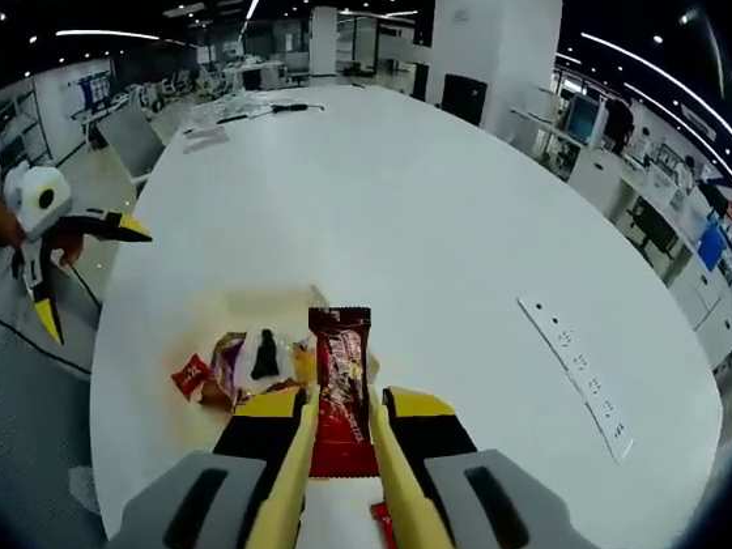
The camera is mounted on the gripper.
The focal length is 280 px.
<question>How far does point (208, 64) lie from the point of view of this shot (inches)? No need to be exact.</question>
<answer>159</answer>
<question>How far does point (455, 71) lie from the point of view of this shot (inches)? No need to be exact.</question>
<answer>88</answer>
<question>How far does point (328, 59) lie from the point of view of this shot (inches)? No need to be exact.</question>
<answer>190</answer>
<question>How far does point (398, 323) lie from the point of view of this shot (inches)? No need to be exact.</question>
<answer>12</answer>
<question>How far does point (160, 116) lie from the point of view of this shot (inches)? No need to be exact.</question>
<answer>151</answer>
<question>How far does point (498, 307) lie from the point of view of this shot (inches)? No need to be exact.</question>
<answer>13</answer>
